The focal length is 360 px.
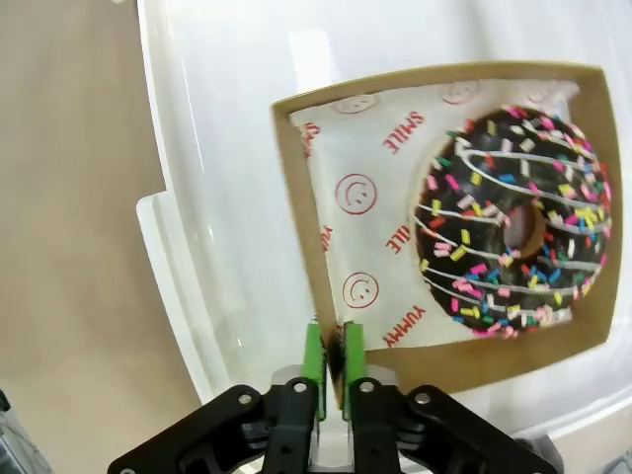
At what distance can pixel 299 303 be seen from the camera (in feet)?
0.533

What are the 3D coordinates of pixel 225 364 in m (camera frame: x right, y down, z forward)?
(-0.043, 0.056, 0.161)

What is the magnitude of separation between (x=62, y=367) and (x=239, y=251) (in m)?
0.179

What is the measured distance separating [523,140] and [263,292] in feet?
0.411

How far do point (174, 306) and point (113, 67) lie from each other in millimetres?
128

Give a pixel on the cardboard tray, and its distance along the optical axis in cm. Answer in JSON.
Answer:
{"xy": [293, 197], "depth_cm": 13.4}

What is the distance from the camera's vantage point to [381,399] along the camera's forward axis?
96 millimetres

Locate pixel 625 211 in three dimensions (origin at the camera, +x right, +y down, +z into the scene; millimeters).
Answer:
(158, -18, 133)

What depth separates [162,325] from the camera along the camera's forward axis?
0.185 m

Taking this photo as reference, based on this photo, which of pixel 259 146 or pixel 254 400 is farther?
pixel 259 146

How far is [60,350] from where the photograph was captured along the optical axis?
0.653 ft

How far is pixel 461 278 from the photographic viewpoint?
0.403 ft

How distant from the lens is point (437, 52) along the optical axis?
5.25 inches

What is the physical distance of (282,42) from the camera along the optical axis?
13.5 centimetres

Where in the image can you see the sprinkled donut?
(513, 232)

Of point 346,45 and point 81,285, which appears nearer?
point 346,45

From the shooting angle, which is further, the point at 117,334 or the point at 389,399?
the point at 117,334

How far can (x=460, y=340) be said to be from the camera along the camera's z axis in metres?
0.162

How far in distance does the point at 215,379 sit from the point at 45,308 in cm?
14.0
